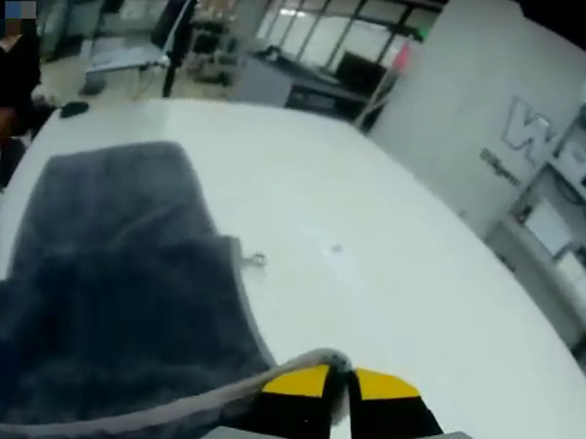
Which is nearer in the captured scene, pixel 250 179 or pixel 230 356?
pixel 230 356

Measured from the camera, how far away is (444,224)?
67.1 cm

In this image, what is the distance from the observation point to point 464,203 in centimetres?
212.3

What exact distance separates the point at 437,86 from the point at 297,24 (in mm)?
3850

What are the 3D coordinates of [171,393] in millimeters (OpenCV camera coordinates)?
(-118, 150, 182)

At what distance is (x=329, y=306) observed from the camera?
1.073 ft

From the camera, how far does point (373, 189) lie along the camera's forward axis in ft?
2.172

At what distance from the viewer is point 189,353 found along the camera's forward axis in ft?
0.725

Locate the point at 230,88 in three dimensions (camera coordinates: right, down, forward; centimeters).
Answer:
(-95.3, -189.3, 342.5)

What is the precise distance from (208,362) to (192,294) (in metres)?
0.082

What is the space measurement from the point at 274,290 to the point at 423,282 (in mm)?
282

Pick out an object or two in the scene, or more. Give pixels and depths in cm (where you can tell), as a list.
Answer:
- towel (106, 300)
- white desk (392, 275): 41.7 cm

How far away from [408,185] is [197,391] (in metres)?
0.807

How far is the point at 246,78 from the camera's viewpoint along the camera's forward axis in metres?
2.615

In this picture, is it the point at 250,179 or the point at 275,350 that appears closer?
the point at 275,350

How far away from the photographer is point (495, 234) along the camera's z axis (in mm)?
1807

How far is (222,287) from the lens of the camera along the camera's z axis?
295 mm

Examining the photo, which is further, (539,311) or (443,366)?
(539,311)
